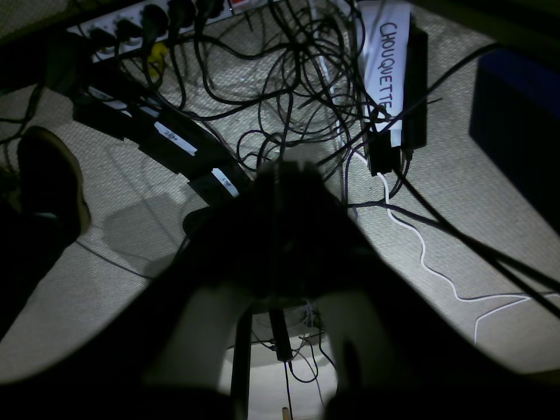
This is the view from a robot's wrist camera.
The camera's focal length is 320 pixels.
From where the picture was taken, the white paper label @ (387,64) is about 22 inches away.
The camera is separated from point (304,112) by 26 inches.
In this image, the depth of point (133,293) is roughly 44 inches.
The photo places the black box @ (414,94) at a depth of 23 inches.
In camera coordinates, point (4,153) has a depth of 29 inches.
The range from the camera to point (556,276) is 41 inches.
